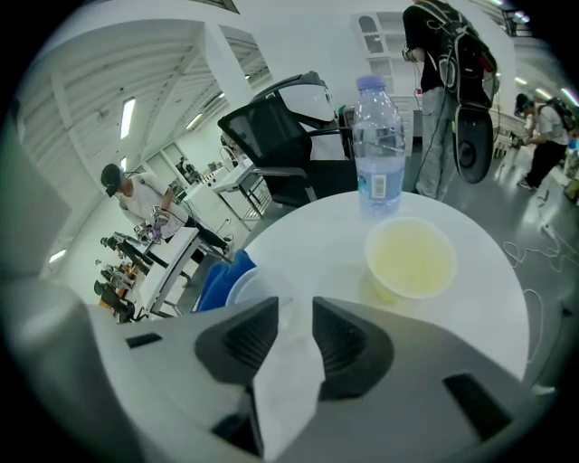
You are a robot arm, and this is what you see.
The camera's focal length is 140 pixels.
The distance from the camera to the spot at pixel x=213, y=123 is 385.8 centimeters.
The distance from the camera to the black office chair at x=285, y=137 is 75.7 centimeters.
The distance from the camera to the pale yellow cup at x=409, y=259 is 9.3 centimeters.
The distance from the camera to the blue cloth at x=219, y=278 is 16.3 centimeters.
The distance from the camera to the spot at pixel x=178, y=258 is 76.4 centimeters.
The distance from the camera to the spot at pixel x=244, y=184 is 129.5 centimeters.
